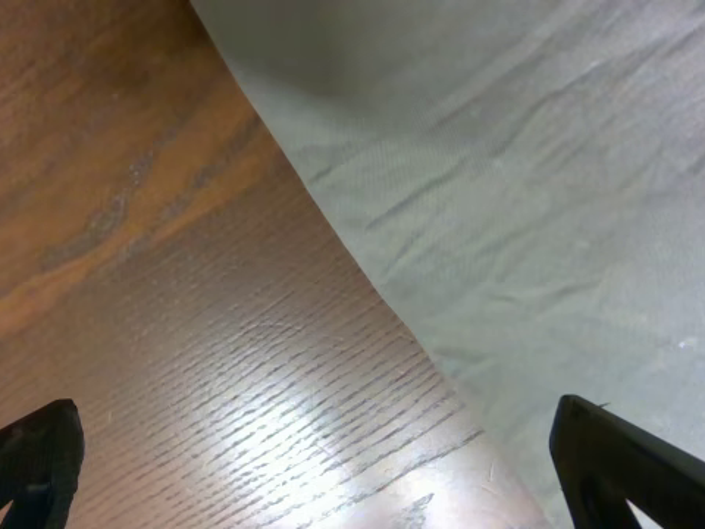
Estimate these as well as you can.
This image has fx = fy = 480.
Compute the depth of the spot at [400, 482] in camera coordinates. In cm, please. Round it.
24
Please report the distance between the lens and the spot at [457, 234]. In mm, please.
208
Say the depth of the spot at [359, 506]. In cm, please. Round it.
24
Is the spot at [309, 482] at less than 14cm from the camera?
No.
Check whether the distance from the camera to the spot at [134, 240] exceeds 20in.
No.
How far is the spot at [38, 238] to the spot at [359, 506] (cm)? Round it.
20
